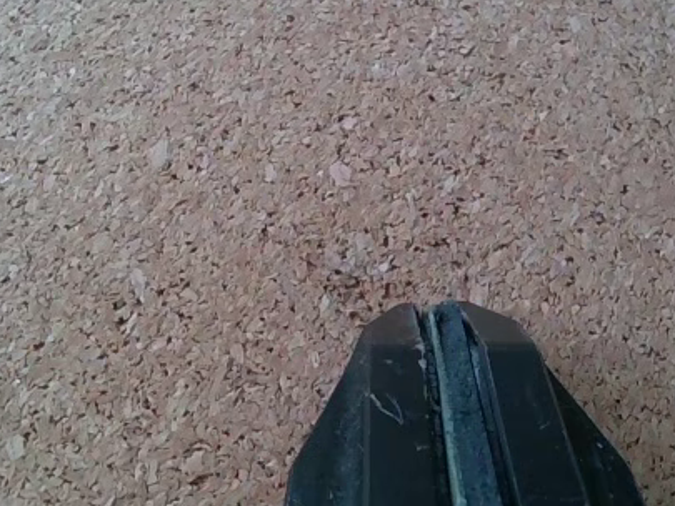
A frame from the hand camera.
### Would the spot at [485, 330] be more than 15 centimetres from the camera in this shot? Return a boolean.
False

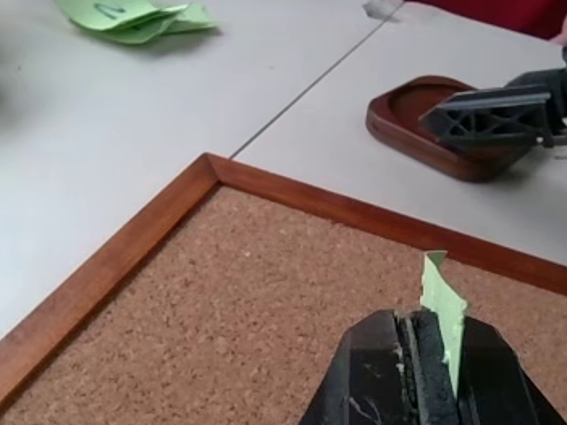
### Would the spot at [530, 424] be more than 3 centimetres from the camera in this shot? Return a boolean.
True

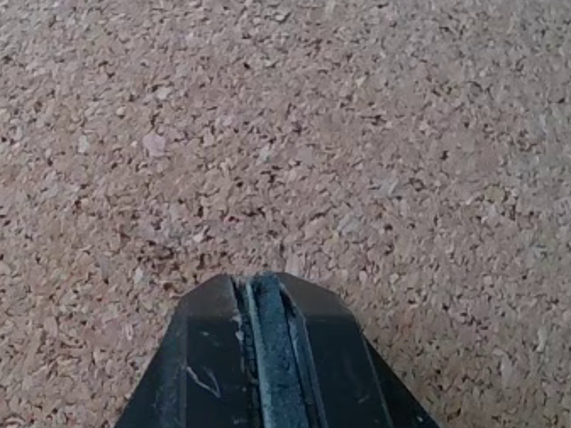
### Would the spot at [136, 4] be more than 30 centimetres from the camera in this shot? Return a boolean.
False

